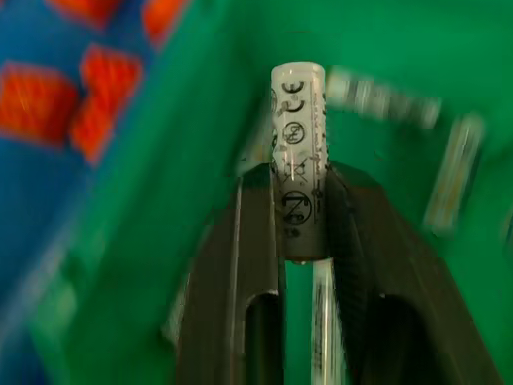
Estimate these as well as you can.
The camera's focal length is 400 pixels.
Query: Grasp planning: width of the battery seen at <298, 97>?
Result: 1.3 cm
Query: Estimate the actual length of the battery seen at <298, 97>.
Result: 4.9 cm
